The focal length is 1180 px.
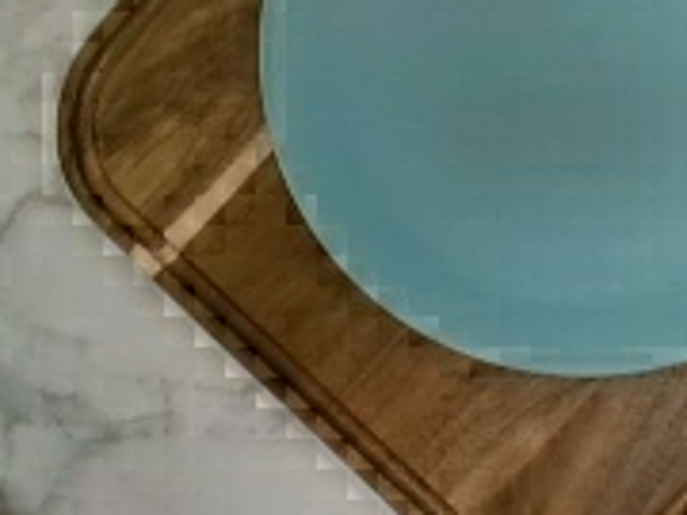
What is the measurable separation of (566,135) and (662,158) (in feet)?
0.125

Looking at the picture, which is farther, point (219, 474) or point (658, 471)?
point (219, 474)

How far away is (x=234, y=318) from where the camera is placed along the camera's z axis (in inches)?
19.47

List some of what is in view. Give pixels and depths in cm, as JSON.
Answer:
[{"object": "light blue plate", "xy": [593, 85], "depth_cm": 44.8}]

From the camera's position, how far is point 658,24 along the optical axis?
443 mm

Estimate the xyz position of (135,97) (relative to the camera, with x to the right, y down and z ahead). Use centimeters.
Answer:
(-8.5, -6.7, 51.0)

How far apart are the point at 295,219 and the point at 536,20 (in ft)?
0.414

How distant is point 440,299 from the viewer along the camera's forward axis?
1.478 ft

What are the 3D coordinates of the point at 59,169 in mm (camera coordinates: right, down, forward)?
(-118, -37, 524)

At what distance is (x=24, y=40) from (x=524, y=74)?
21.9cm

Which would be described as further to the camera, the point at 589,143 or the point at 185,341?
the point at 185,341

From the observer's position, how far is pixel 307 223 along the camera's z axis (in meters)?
0.462

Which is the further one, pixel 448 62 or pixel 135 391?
pixel 135 391

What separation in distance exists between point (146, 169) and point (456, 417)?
0.165m

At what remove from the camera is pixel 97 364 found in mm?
515

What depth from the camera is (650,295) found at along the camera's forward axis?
1.415 feet

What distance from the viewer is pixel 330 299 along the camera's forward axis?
0.482 m

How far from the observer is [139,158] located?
50.8cm
